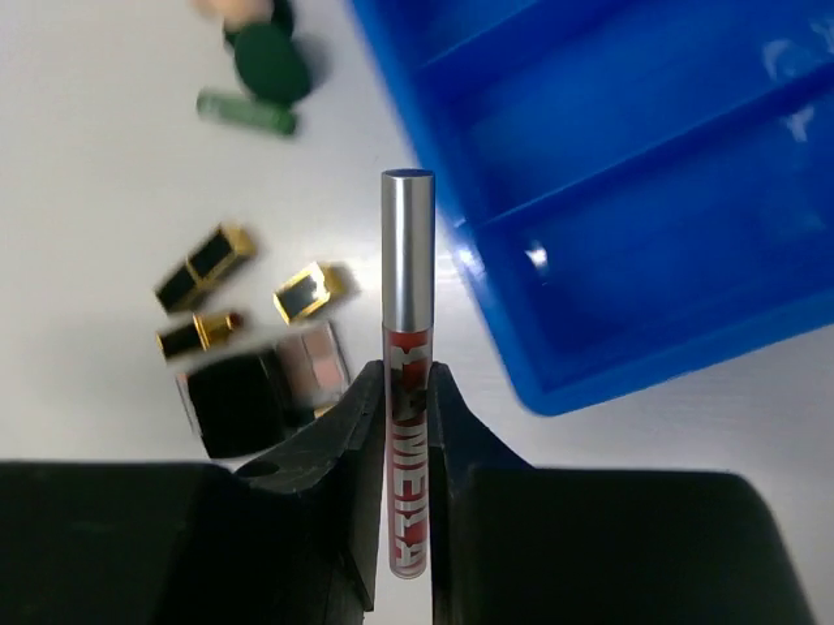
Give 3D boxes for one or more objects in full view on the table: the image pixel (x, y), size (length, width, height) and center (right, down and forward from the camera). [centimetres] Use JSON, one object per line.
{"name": "dark green oval object", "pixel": [267, 63], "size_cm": [4.5, 4.1, 2.8], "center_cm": [-9.0, -15.3, 31.9]}
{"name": "green cylindrical tube", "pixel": [213, 104], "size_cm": [7.0, 1.8, 1.7], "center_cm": [-11.2, -13.0, 33.3]}
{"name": "black gold lipstick", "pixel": [227, 248], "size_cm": [7.8, 2.6, 2.0], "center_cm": [-14.1, -2.8, 34.9]}
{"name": "black gold lipstick", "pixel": [203, 333], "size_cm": [5.9, 2.3, 1.9], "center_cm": [-14.8, 1.5, 35.6]}

